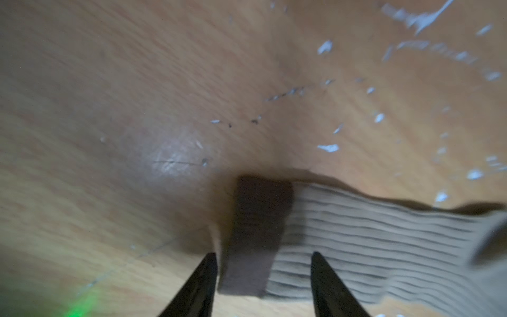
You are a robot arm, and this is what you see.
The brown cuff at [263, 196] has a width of 3 cm.
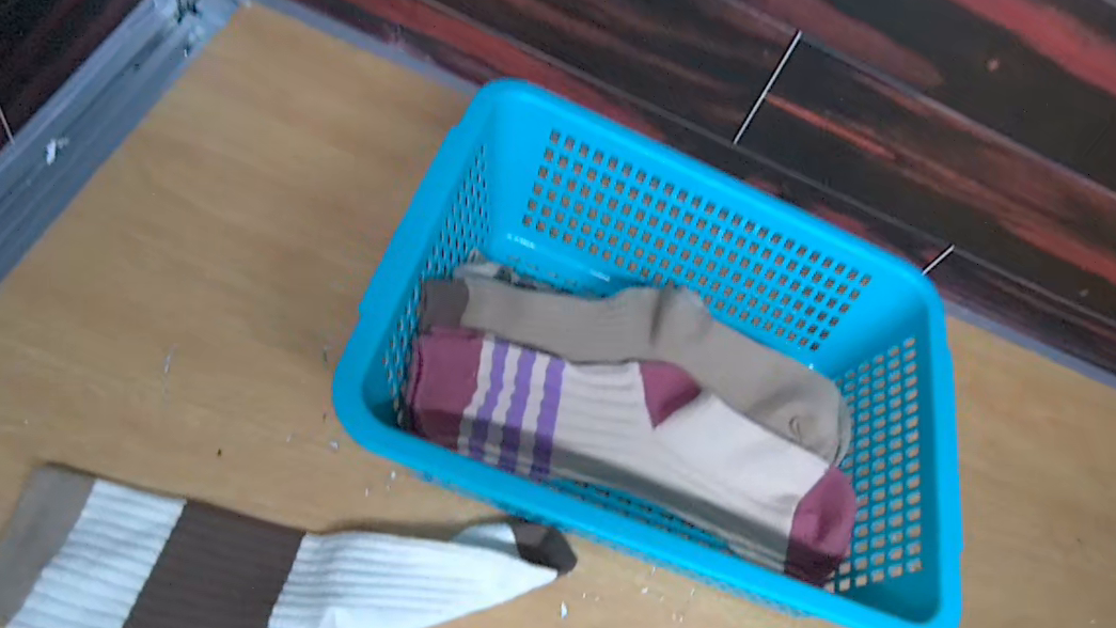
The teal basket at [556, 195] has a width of 35 cm.
